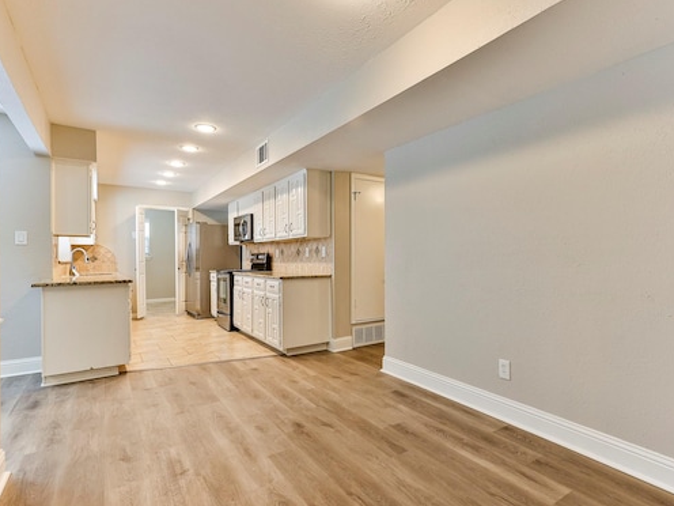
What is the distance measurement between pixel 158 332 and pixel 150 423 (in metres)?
3.55

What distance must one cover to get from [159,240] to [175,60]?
26.0 feet

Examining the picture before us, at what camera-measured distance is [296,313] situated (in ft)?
14.0

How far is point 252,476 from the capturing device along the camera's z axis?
190 cm

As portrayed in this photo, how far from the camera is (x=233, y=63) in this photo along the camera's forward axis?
8.67 feet

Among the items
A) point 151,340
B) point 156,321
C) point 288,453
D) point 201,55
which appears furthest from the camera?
point 156,321

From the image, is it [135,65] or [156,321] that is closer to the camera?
[135,65]

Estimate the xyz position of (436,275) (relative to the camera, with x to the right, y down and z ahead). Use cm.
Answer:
(85, 19, 309)

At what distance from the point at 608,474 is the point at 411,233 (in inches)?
85.4

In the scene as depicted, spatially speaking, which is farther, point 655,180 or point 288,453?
point 288,453

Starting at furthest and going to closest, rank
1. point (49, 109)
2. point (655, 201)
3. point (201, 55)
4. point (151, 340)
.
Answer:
point (151, 340) → point (49, 109) → point (201, 55) → point (655, 201)

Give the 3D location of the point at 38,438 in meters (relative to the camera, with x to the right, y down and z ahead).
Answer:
(-1.82, 1.14, 2.40)

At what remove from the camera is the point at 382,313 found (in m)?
4.81

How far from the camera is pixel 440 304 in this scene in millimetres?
3037

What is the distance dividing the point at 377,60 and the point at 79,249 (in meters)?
5.48

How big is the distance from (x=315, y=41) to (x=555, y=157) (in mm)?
1623

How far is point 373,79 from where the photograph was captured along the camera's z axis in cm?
252

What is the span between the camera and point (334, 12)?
82.3 inches

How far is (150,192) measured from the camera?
758 cm

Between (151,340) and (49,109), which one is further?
(151,340)

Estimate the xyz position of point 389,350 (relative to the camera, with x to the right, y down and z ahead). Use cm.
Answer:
(52, 95, 361)

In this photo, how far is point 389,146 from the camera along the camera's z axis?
3.46 metres

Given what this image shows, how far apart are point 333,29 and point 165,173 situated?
4795 millimetres
